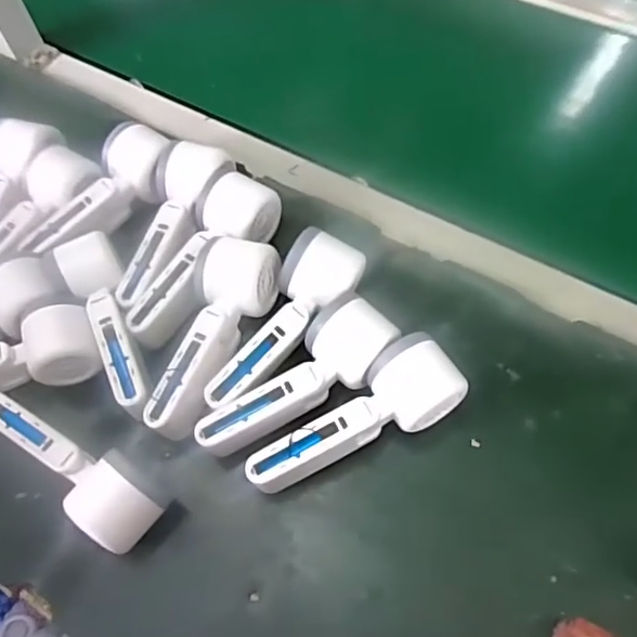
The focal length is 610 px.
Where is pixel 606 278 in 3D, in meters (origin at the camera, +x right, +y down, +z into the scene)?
(0.284, -0.035, 0.619)

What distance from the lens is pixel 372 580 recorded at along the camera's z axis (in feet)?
1.35

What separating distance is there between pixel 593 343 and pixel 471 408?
10.4 centimetres

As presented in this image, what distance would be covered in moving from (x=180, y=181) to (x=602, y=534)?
433mm

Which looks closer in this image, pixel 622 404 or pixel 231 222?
pixel 622 404

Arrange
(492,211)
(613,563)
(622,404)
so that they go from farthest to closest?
1. (492,211)
2. (622,404)
3. (613,563)

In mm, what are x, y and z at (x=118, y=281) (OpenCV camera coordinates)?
(-167, -28, 508)

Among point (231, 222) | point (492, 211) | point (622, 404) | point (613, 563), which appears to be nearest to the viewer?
point (613, 563)

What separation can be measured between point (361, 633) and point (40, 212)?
42.9 centimetres

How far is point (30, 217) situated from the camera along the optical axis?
53.1cm

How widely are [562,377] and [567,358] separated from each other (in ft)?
0.05

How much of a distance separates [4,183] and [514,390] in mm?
475

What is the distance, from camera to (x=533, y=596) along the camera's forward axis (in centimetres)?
40.0

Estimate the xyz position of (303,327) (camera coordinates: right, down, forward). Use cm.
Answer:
(-1.1, 1.0, 46.6)

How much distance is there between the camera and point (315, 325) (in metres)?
0.47

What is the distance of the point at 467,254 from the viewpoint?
527 mm

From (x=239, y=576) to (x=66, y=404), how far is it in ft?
0.68

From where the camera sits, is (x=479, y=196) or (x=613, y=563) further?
(x=479, y=196)

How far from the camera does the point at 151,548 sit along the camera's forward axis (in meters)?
0.43

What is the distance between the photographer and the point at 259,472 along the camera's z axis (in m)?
0.42

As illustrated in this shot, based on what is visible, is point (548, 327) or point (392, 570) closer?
point (392, 570)

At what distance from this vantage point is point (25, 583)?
16.41 inches

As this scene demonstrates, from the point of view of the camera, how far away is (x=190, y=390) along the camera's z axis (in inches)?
17.78
